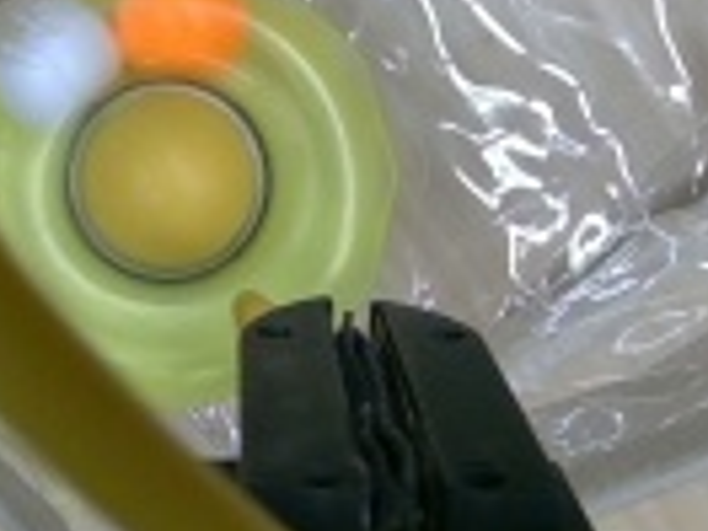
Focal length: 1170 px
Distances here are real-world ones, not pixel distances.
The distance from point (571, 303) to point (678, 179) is 4.6 cm.
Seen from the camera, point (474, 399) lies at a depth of 9.3 cm.
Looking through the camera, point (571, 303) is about 32.9 cm away.
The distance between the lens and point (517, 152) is 32.2 cm.
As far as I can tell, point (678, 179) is 33.4 cm from the camera.
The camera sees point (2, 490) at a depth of 30.9 cm.
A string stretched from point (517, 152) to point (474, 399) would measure 23.5 cm.
